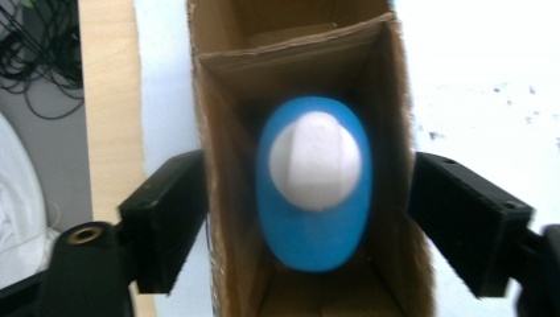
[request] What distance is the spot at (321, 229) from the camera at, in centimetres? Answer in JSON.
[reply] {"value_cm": 10.6}
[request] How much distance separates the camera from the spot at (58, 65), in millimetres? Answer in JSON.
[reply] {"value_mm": 1015}
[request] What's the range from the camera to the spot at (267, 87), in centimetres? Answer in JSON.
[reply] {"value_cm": 18.3}
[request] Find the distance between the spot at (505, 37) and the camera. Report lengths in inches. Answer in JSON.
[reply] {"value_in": 11.1}
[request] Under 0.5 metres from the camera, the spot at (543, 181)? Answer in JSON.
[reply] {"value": true}
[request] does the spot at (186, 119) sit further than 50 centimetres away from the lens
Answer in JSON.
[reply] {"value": false}
